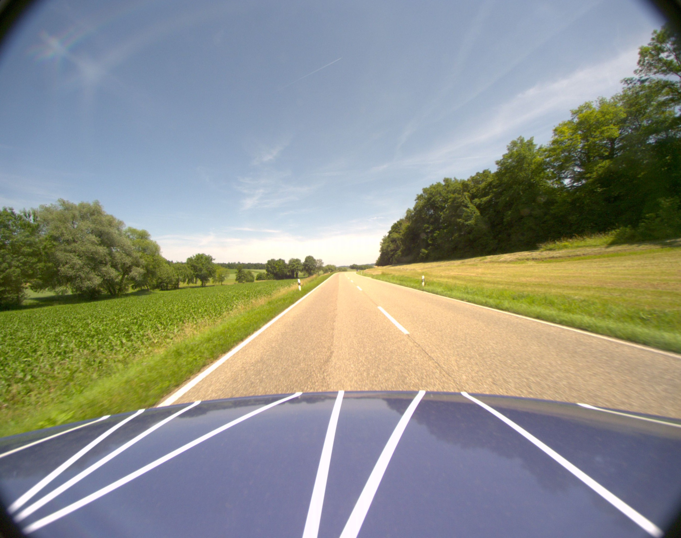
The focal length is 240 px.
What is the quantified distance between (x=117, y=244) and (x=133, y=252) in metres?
3.91

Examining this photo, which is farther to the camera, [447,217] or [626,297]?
[447,217]

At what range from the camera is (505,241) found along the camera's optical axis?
41.6 meters

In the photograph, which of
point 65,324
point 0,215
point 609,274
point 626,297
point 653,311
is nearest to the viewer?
point 653,311

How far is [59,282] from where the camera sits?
4881 centimetres

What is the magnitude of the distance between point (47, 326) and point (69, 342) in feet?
40.4

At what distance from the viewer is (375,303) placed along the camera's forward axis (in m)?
11.2

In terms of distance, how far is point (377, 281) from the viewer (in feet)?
94.7

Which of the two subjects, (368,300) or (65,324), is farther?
(65,324)

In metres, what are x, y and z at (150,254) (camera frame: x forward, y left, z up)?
(67.96, 54.24, 4.95)

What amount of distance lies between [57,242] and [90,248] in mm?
5641

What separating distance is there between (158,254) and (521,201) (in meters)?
87.8

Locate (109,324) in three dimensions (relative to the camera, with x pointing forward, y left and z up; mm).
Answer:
(16398, 15955, -3600)

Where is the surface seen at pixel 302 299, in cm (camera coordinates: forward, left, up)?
(1358, 226, -159)

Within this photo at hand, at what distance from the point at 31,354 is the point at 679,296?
72.3 feet

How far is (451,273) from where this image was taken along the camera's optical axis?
24431mm

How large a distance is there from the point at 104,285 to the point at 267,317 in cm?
7712

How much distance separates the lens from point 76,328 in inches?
630

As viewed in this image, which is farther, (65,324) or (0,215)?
(0,215)

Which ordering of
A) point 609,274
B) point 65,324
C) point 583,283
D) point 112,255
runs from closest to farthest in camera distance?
point 583,283 < point 609,274 < point 65,324 < point 112,255

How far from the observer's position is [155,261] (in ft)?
228

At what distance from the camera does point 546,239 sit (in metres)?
34.5

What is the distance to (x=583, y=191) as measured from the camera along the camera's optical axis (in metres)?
28.9
